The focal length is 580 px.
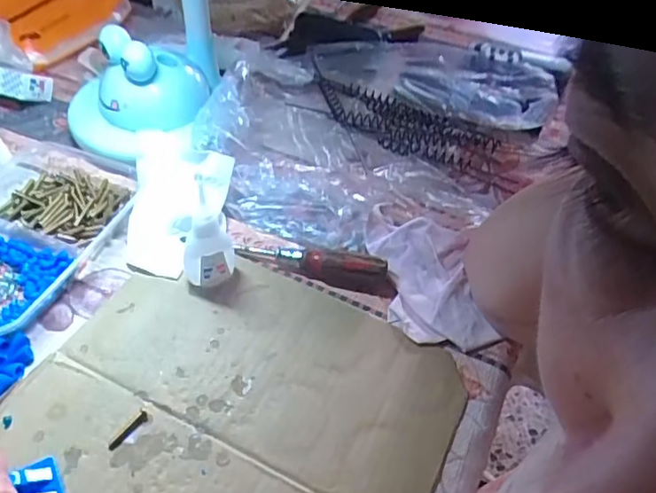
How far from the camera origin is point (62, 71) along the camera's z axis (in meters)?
0.606

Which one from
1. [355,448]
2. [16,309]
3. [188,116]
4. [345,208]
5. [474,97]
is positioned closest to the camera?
[355,448]

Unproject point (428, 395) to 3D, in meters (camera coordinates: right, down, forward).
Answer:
(0.065, 0.096, 0.372)

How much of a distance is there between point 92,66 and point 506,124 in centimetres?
42.3

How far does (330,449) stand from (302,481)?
0.082 ft

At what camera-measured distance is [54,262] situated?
16.00 inches

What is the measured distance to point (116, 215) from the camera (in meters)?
0.423

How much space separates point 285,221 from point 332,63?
0.819ft

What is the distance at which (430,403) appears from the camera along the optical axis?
0.368 metres

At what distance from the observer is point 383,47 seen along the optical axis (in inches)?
25.07

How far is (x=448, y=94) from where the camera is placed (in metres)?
0.598

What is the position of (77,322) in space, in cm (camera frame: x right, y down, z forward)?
(-16.8, 5.1, 38.8)

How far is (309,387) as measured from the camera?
1.208 feet

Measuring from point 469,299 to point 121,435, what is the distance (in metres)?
0.255

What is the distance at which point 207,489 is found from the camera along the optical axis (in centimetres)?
32.0

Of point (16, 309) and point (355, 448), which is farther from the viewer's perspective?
point (16, 309)

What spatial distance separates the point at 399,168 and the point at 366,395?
206mm

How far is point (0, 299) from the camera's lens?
1.305 ft

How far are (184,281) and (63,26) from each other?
443 millimetres

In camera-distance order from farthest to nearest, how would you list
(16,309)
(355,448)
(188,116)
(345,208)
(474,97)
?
(474,97), (188,116), (345,208), (16,309), (355,448)

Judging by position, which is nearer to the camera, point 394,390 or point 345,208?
point 394,390

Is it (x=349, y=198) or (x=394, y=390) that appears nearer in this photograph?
(x=394, y=390)

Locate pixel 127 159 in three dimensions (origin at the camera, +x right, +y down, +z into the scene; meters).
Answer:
(-0.164, -0.071, 0.471)
